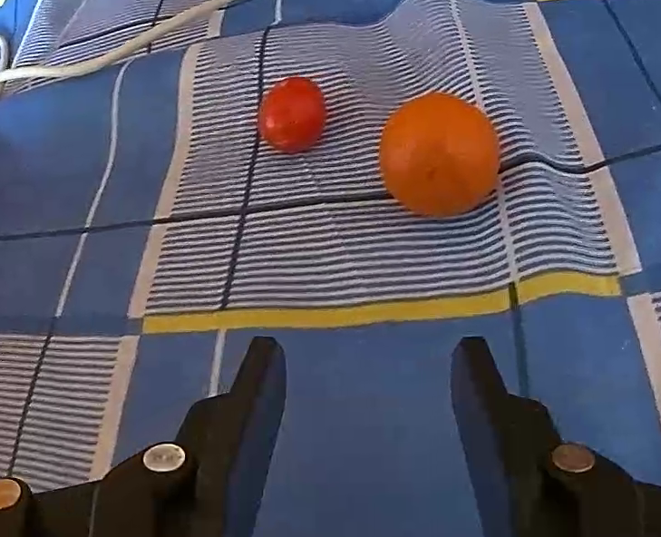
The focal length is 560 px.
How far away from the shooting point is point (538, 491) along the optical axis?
7.4 centimetres

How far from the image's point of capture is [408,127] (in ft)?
0.547

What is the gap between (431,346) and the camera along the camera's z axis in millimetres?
159

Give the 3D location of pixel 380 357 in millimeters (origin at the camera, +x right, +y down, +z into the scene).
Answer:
(14, 26, 162)

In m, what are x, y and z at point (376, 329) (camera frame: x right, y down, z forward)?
(0.014, 0.019, 0.167)

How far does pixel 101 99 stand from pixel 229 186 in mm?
102

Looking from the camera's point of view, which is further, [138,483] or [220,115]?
[220,115]

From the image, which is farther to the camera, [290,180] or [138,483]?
[290,180]

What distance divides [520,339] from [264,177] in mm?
117

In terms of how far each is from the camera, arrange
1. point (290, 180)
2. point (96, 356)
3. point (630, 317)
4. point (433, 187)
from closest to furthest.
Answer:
point (630, 317) → point (433, 187) → point (96, 356) → point (290, 180)

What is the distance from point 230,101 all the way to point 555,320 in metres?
0.167

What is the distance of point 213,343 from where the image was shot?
7.08 inches

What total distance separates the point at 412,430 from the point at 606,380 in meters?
0.055

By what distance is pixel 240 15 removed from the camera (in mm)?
281

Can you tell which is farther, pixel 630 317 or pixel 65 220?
pixel 65 220

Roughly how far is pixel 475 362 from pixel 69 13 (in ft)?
1.291

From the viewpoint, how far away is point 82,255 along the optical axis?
0.221 m

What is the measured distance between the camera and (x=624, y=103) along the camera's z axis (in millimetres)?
184

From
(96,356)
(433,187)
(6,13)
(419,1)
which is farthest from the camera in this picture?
(6,13)

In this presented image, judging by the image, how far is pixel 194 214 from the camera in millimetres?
215

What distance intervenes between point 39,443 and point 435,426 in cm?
13.7

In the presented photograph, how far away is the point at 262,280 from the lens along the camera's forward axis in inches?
7.41

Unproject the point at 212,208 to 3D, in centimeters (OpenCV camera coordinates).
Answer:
(-4.6, -2.3, 21.5)
